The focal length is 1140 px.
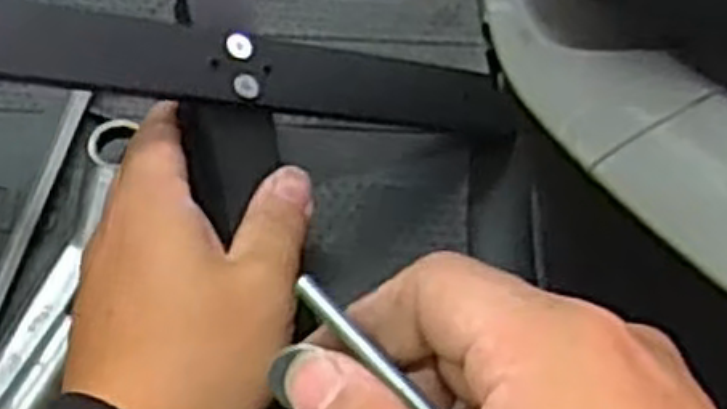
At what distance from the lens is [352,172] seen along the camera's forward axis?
1.670ft

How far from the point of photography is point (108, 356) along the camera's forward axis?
0.350 m

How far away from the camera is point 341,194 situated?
506 mm

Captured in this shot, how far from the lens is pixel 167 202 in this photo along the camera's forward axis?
0.385 m

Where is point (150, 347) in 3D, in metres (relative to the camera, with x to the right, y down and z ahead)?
(-0.067, 0.045, 0.353)

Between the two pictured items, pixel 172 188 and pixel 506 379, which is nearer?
pixel 506 379

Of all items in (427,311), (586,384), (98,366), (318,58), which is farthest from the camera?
(318,58)

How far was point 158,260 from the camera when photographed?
0.366 m

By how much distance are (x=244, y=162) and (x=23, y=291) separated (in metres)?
0.117

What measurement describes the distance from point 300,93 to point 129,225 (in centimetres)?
18.5

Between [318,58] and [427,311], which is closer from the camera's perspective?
[427,311]

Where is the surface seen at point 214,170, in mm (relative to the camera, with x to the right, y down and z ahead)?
(-55, -12, 417)

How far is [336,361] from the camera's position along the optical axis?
0.921ft

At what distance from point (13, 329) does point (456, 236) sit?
19.1 centimetres

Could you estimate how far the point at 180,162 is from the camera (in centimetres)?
40.5

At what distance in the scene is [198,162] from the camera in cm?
42.0

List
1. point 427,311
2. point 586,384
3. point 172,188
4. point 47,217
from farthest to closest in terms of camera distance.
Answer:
point 47,217
point 172,188
point 427,311
point 586,384

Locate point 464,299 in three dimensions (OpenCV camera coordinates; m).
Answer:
(0.023, 0.022, 0.263)

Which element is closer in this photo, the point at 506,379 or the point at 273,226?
the point at 506,379

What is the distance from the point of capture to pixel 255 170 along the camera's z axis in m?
0.423

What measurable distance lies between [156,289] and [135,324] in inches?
0.53

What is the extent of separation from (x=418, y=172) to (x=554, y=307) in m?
0.258
